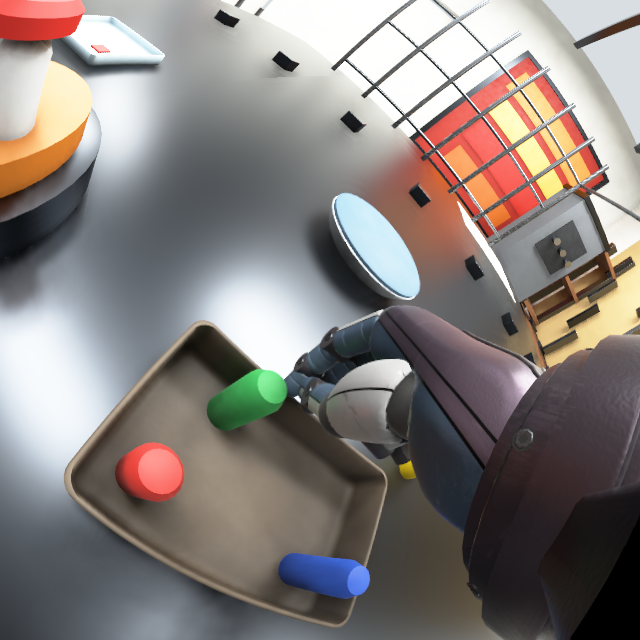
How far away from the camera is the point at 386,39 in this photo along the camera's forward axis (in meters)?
2.627

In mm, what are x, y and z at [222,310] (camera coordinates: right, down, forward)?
(-67, -7, 207)

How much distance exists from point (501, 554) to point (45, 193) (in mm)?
218

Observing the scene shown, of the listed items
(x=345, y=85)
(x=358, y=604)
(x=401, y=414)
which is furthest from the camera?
(x=345, y=85)

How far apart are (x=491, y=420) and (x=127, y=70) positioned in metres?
0.472

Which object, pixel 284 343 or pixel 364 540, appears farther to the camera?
pixel 284 343

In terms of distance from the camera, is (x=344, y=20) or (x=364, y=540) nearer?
(x=364, y=540)

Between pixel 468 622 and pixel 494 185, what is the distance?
159.22 inches

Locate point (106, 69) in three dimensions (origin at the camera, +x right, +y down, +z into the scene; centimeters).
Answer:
(-25.5, -29.9, 22.0)

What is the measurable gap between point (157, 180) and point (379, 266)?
0.772 ft

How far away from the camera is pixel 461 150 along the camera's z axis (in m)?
3.027

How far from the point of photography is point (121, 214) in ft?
0.586

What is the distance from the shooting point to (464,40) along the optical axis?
222.7cm

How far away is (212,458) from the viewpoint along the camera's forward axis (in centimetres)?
15.1

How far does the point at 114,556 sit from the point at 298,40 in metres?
2.708

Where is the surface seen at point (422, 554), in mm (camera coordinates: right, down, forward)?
(95, 216, 218)

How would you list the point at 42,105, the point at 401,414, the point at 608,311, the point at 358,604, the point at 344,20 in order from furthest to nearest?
1. the point at 344,20
2. the point at 608,311
3. the point at 358,604
4. the point at 42,105
5. the point at 401,414

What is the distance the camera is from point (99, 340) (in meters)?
0.138

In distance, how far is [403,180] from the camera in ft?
2.943

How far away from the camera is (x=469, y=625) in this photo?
0.202m

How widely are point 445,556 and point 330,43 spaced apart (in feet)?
14.980

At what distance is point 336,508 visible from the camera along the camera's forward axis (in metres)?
0.187
